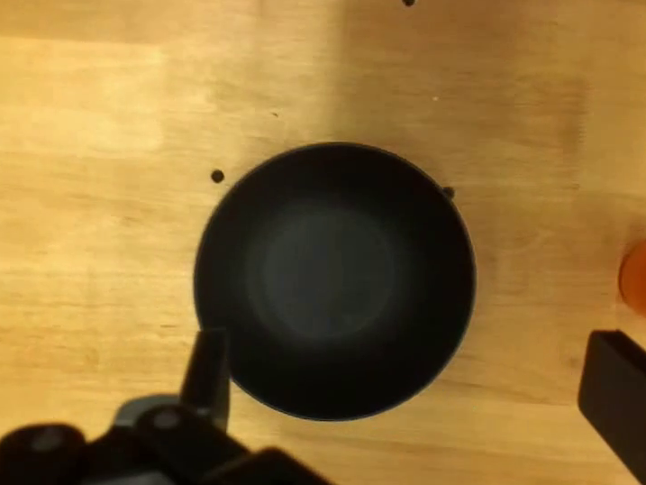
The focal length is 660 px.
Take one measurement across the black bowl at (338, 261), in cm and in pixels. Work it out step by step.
Physical size ≈ 17.2 cm
Edge pixels: (264, 163), (408, 398)
Size in the image = √((408 − 264)² + (398 − 163)²) = 276 px
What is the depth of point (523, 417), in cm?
48.1
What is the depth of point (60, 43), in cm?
45.4
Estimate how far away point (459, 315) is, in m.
0.411
